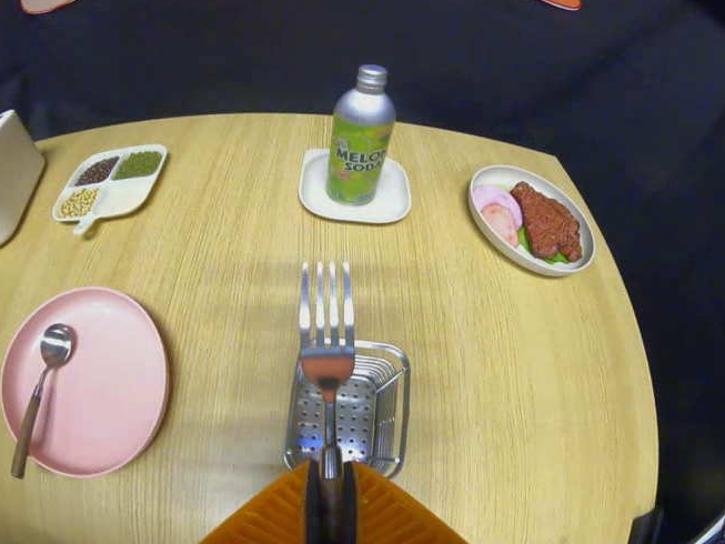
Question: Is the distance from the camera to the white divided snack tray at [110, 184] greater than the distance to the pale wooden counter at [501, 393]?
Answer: yep

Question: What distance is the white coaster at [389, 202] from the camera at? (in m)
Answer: approximately 0.436 m

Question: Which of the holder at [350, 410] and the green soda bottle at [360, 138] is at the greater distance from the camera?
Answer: the green soda bottle

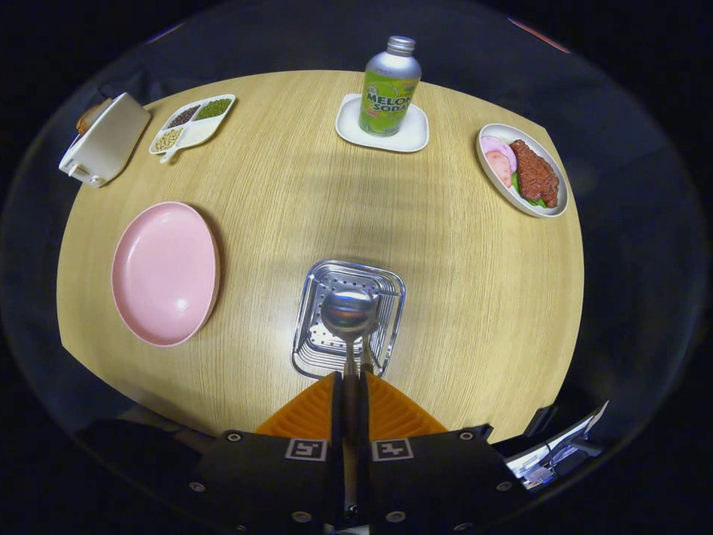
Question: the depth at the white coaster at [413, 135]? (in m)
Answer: approximately 0.296 m

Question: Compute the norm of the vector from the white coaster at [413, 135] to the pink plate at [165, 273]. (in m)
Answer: approximately 0.405 m

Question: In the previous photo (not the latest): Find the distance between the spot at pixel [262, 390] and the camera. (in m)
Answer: approximately 0.288 m

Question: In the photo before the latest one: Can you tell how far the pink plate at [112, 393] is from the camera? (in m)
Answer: approximately 0.254 m

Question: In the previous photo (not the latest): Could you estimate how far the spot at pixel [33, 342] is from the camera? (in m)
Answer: approximately 0.251 m

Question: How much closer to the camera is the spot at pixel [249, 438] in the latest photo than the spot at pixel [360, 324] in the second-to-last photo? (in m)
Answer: 0.279 m

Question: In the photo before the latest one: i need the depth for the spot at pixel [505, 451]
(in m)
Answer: approximately 0.276 m

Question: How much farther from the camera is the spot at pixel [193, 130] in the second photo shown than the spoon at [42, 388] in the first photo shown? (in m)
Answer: 0.043 m

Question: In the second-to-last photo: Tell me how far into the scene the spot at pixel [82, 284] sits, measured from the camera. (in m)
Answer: approximately 0.317 m

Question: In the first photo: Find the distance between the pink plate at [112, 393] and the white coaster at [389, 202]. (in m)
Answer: approximately 0.383 m

